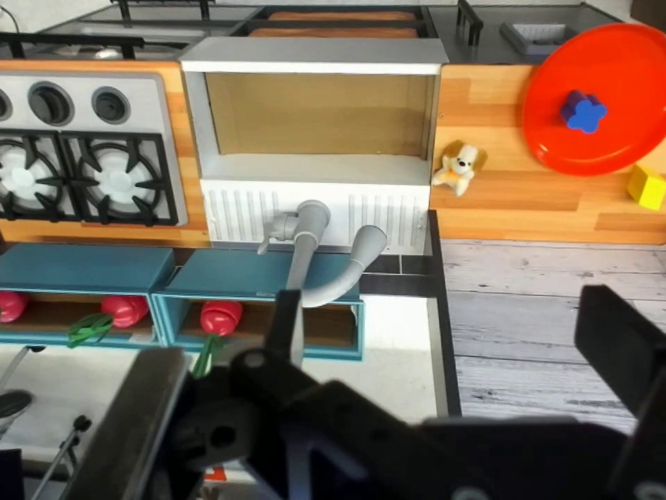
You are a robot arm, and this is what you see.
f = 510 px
* **lens-to-point at (242, 449) distance:** 11.6 centimetres
* **viewer distance to the plate near (650, 76):** 57.7 centimetres
* **the block near (583, 112) or the point at (137, 154) farther away:** The point at (137, 154)
* **farther from lens, the sink near (314, 169) or the grey faucet near (350, 272):** The sink
* **farther from lens, the point at (295, 57) or the point at (664, 73):** The point at (295, 57)
* **the point at (205, 387)-to-small plush dog near (458, 169) depth gap:** 55.0 centimetres
